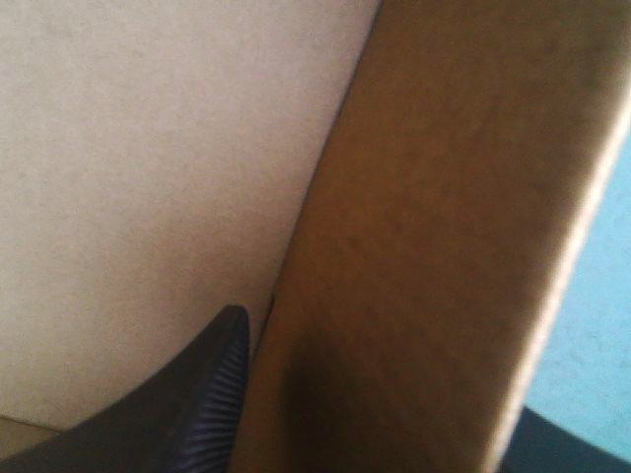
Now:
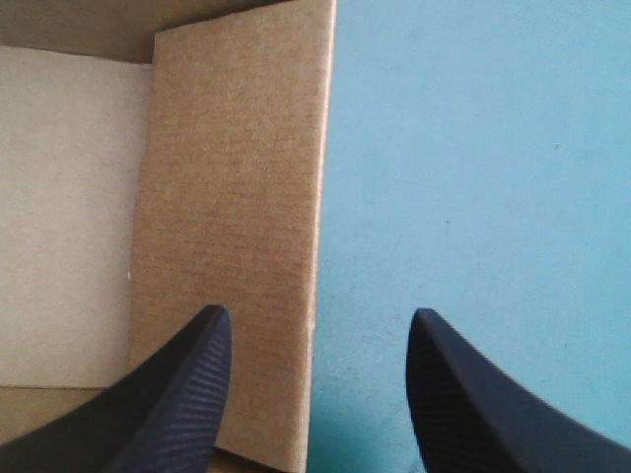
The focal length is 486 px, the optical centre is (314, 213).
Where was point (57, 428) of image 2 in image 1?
on the gripper
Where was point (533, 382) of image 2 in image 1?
out of view
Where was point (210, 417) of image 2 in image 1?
on the gripper
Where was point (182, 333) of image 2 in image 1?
on the gripper
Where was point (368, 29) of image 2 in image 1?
out of view
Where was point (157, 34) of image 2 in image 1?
out of view
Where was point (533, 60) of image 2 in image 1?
out of view
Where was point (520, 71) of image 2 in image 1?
out of view
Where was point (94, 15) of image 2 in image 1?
out of view
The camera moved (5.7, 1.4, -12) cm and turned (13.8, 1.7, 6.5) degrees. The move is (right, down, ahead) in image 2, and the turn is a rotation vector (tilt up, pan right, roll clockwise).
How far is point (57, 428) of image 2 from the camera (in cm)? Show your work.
In image 1: it moves with the camera, so can't triangulate
Depth ≈ 6.8 cm
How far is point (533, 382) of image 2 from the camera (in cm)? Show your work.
In image 1: out of view, so can't triangulate
Depth ≈ 29.9 cm
